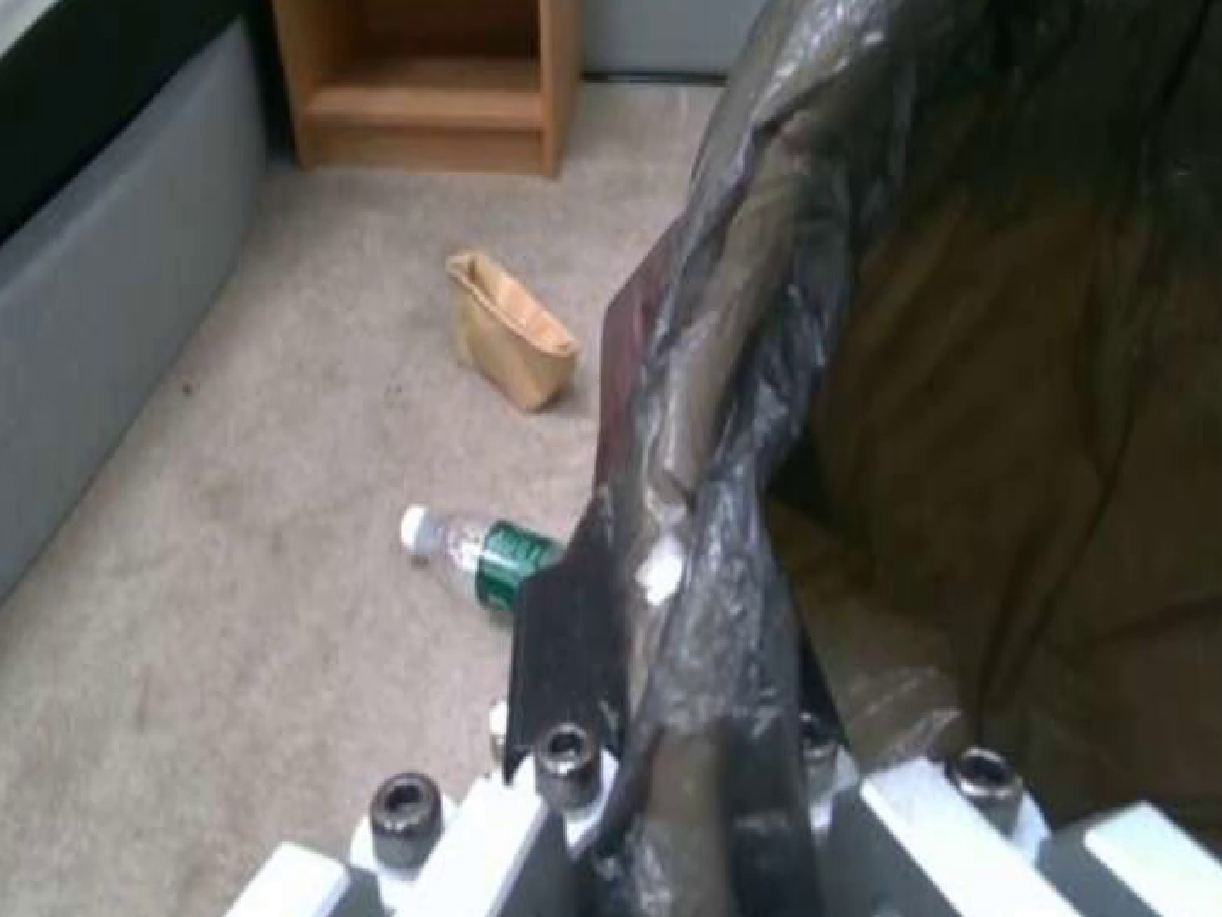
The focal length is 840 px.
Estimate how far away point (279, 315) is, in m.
0.99
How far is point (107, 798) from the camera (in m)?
0.62
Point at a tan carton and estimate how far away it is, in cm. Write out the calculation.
Pixel: (513, 326)
Opposite edges: (450, 279), (566, 391)
Apparent span = √((566 - 450)² + (391 - 279)²) = 161 px
Actual span ≈ 17.3 cm
Depth = focal length × actual span / apparent span = 840 × 17.3 / 161 = 90.3 cm
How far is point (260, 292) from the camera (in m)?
1.02
